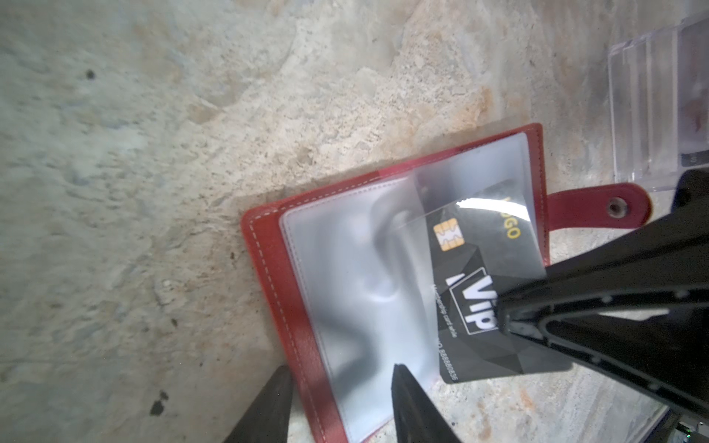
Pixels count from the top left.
1. Which way, left or right in the camera view, would the red wallet at (280, 276) need to slide to close the horizontal gap with the black card at (475, 345)?
Right
2. If the red wallet at (280, 276) drifted to the right in the image, would it gain clearance from the black card at (475, 345)?
No
